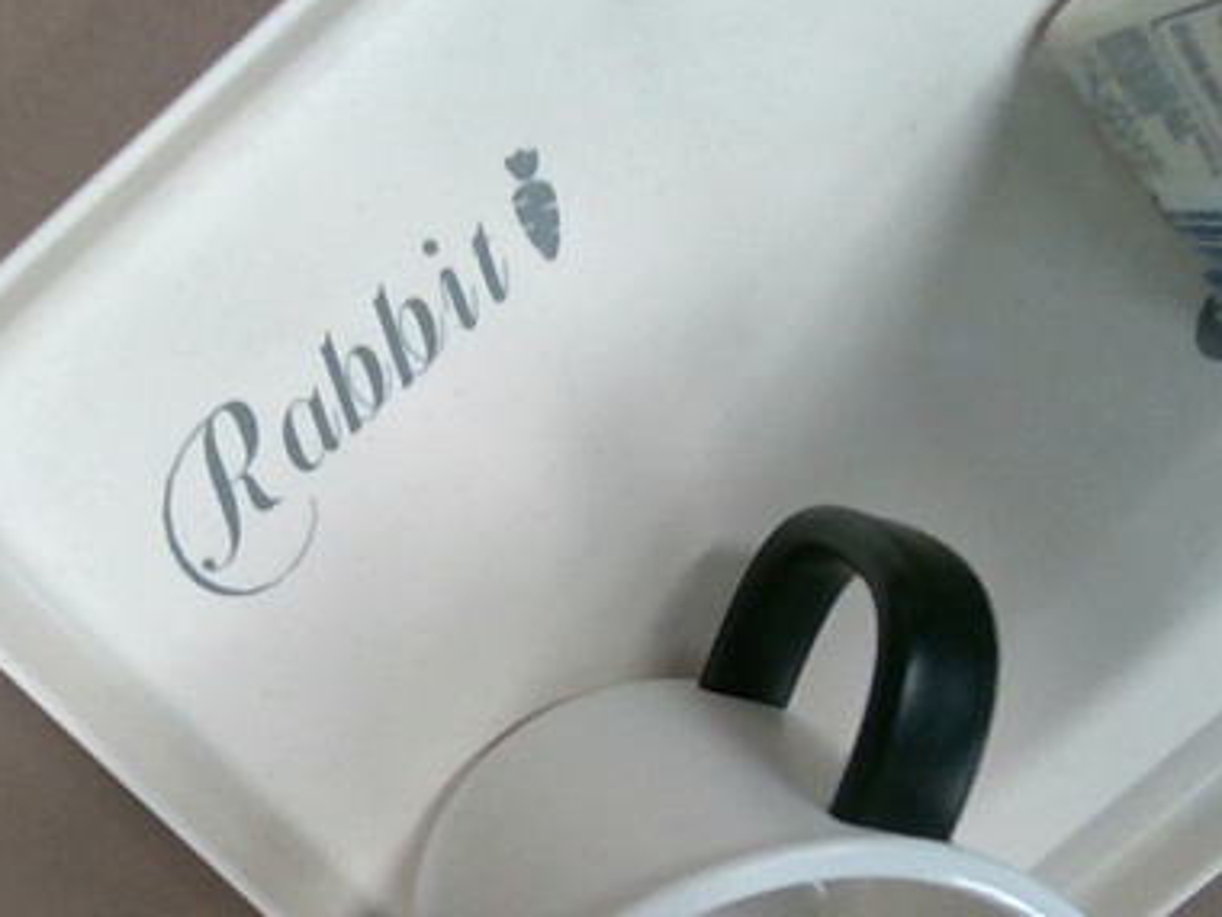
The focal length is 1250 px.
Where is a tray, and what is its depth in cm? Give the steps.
Pixel: (651, 207)
Edges: (217, 868), (1097, 146)
Span in pixels = √((1097 - 217)² + (868 - 146)²) = 1138 px
Physical span ≈ 19.3 cm
Distance from the camera = focal length · physical span / span in pixels = 1250 · 19.3 / 1138 = 21.2 cm
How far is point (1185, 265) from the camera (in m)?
0.216
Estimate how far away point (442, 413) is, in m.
0.206
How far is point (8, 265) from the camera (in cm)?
18.6
